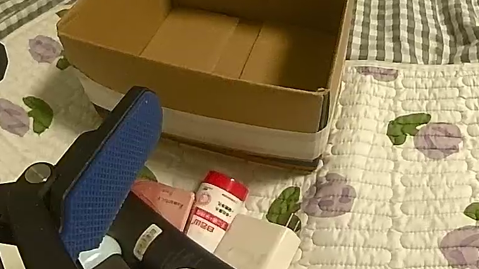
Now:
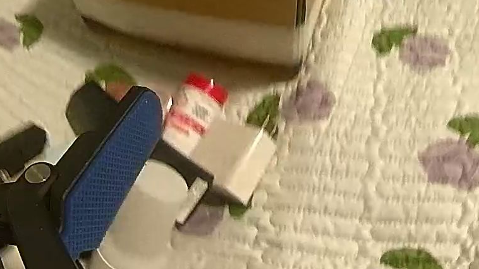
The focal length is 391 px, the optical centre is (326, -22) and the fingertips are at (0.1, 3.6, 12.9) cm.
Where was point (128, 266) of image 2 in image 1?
out of view
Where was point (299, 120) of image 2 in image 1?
[321, 214]
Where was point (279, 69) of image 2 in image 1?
[298, 163]
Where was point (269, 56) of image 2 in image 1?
[288, 154]
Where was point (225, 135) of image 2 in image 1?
[250, 232]
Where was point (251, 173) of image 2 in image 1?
[278, 267]
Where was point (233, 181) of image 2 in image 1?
out of view
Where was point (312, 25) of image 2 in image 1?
[330, 122]
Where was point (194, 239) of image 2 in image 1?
out of view
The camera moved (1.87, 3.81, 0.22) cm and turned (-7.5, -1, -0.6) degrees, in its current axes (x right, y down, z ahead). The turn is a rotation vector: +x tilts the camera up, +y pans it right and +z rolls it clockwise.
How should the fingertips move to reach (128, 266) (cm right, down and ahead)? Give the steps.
Same point in image 1: out of view, so can't triangulate
Estimated depth ~ 14.4 cm
Right of the camera ~ -10.4 cm
Down from the camera ~ 15.2 cm
Offset = (right, down, depth) - fingertips = (-10.4, 15.2, 14.4) - (0.1, 3.6, 12.9) = (-10.5, 11.6, 1.5) cm
Would the fingertips close on that exact spot? no
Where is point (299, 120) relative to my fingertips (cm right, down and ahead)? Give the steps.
Same point in image 1: (321, 214)
Lens distortion: too large to triangulate
Estimated depth ~ 27.2 cm
Right of the camera ~ -1.9 cm
Down from the camera ~ 10.4 cm
Offset = (right, down, depth) - fingertips = (-1.9, 10.4, 27.2) - (0.1, 3.6, 12.9) = (-2.0, 6.8, 14.3) cm
Would the fingertips close on that exact spot? no
